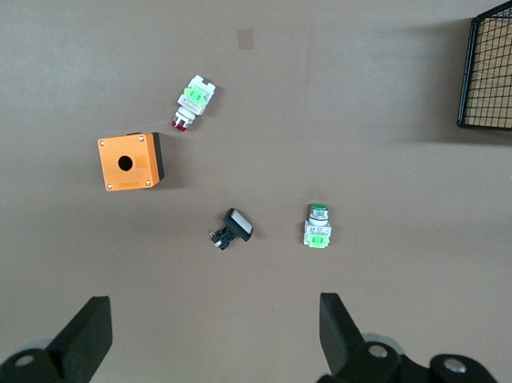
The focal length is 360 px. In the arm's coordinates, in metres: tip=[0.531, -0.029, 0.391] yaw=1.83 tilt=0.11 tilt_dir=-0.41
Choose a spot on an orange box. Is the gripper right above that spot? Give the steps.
Orange box: at (130, 157)
Where the gripper would land: (251, 162)
Offset right in the picture: about -0.170 m
Offset up in the picture: about 0.019 m
Picture right, in the arm's axes = (cos(yaw), sin(yaw)) = (cos(1.83), sin(1.83)) = (-0.256, 0.967)
Picture up, in the arm's axes = (-sin(yaw), cos(yaw)) = (-0.967, -0.256)
Move = offset right * picture right + offset up * picture up = -0.170 * (-0.256, 0.967) + 0.019 * (-0.967, -0.256) = (0.025, -0.169) m
New position = tip + move = (0.531, -0.029) + (0.025, -0.169) = (0.556, -0.198) m
Length of the move = sqrt(0.025^2 + (-0.169)^2) = 0.171 m
Lined up (within 0.02 m)? 0.171 >= 0.02, so no
